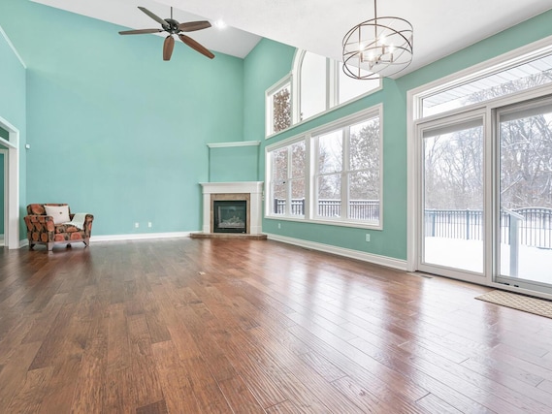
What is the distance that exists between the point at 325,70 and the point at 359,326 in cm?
506

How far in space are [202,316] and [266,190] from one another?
5.73 metres

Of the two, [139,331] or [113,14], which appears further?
[113,14]

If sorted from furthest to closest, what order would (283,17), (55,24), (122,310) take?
(55,24)
(283,17)
(122,310)

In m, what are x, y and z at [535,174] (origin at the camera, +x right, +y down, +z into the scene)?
(2.62, -0.33, 2.83)

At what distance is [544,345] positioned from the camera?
1820mm

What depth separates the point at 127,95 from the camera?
747 cm

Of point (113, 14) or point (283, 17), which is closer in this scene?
point (283, 17)

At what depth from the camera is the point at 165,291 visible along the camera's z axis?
2.98 m

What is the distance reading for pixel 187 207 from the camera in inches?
323

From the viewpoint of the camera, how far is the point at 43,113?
659cm

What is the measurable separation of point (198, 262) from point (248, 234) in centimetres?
348

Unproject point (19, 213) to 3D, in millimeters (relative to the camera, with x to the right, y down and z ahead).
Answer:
(-5413, 144, 6071)

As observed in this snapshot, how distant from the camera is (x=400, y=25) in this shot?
3.05 metres

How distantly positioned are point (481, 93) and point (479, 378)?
10.3ft

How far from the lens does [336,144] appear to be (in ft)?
18.0

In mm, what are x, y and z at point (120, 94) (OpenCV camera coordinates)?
(-4010, -2908, 7390)

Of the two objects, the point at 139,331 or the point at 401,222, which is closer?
the point at 139,331

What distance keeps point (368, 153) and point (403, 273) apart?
206 centimetres

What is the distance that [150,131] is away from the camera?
7.75 meters

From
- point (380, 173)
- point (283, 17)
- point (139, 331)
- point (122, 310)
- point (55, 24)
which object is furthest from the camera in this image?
point (55, 24)

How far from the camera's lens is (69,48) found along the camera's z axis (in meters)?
6.89

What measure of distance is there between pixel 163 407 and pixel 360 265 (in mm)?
3485
